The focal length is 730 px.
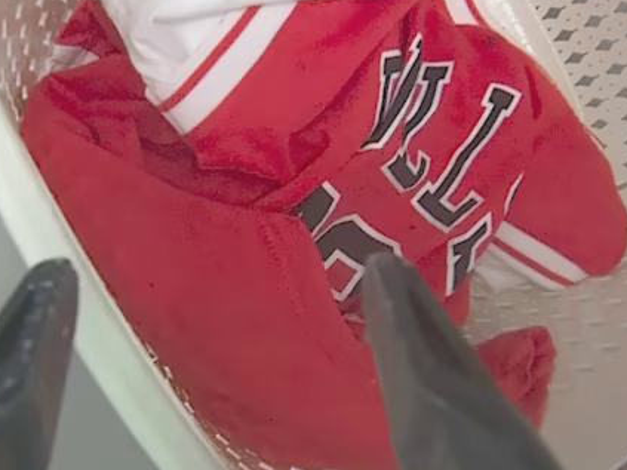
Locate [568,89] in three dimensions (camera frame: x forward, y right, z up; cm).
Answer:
(37.9, 12.7, 7.3)

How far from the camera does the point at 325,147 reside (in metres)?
0.288

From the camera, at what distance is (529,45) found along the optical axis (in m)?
0.386

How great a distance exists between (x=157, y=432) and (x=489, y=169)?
203 mm

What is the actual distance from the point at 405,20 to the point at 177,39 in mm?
99

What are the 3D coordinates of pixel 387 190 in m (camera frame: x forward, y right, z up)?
(0.299, 0.029, 0.018)

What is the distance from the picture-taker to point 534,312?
32.8cm

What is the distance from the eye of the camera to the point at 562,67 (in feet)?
1.245

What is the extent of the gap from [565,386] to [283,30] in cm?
17.2

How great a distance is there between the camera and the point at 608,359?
292mm

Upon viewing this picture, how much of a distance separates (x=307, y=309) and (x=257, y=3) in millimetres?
114

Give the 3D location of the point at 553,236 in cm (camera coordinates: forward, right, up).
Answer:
(32.9, 10.4, -0.1)

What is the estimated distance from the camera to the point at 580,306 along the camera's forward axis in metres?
0.324

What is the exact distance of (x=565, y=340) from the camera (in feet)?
1.014

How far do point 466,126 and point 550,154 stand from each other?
4.6 cm

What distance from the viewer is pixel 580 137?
34.0cm

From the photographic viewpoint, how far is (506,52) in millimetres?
330

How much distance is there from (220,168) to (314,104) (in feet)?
0.146
